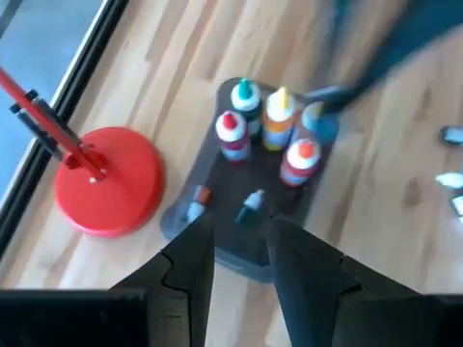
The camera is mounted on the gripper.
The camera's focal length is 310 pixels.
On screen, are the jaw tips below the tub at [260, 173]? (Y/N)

Y

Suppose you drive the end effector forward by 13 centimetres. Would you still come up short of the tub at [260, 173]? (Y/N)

Y

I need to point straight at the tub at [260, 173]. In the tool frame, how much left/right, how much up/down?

4.4 centimetres to the right / 7.9 centimetres down

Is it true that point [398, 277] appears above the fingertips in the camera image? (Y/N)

N

